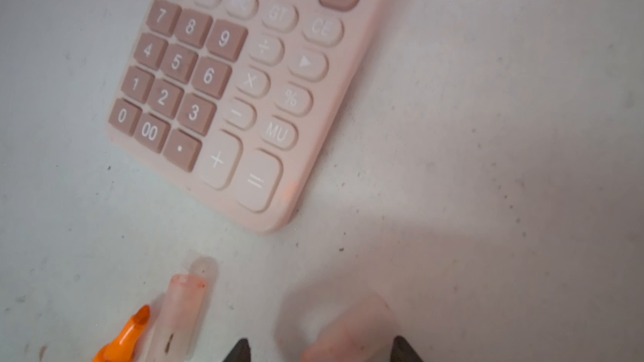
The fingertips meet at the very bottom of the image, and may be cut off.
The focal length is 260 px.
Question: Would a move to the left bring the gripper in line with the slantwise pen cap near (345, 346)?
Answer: no

